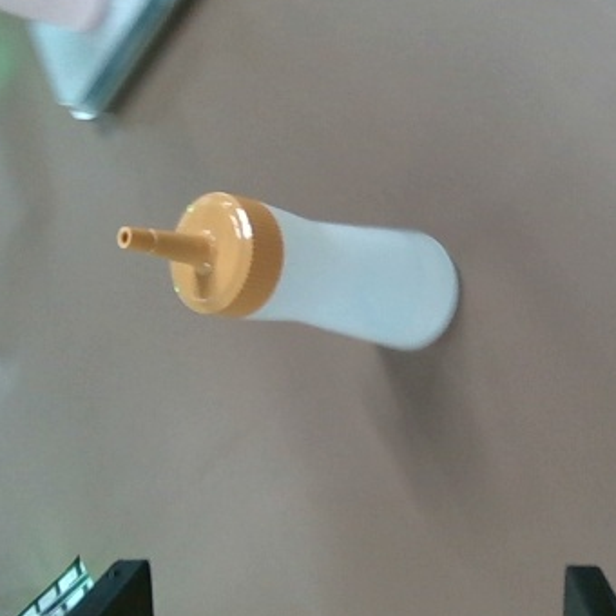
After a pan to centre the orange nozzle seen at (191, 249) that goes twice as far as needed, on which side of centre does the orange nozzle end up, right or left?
Right
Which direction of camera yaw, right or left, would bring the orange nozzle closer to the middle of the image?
Left
